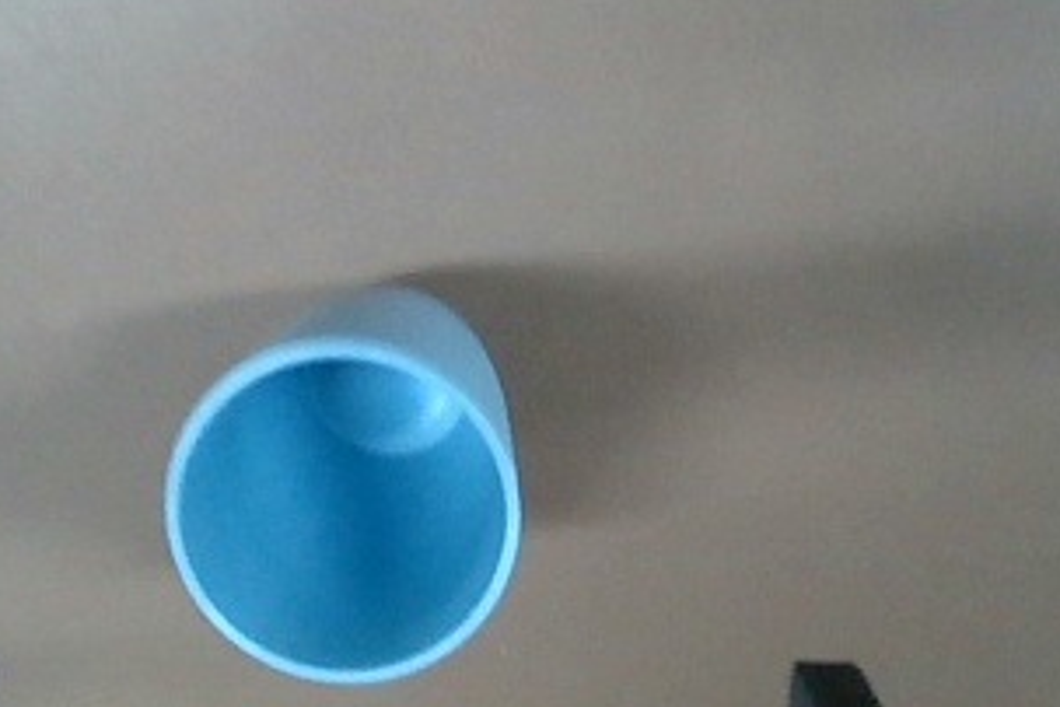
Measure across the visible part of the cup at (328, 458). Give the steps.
Physical size ≈ 8.1 cm
Edge pixels: (257, 351), (455, 649)
Apparent size = √((455 - 257)² + (649 - 351)²) = 358 px
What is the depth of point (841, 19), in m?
0.377
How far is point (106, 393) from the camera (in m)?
0.405
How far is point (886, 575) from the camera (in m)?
0.407
